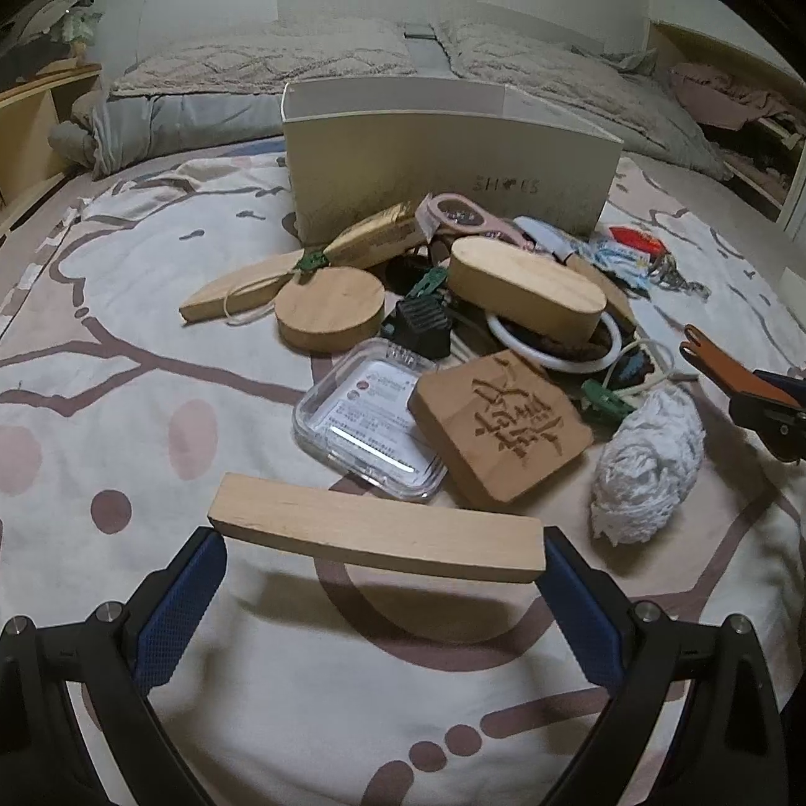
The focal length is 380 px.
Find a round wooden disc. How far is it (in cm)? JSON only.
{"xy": [330, 309], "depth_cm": 21.1}
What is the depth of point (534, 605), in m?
0.13
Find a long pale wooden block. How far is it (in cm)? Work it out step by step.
Position in the image: (375, 535)
Endpoints: (372, 567), (382, 499)
Span in pixels = sqrt((382 - 372)^2 + (567 - 499)^2) = 69 px
Actual span: about 1.9 cm
Distance = focal length * actual span / span in pixels = 380 * 1.9 / 69 = 10.5 cm
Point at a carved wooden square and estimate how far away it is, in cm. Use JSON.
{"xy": [502, 428], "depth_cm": 15.2}
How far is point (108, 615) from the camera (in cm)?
6.2
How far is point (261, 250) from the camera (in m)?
0.28
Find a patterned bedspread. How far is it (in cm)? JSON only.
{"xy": [68, 434], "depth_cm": 16.7}
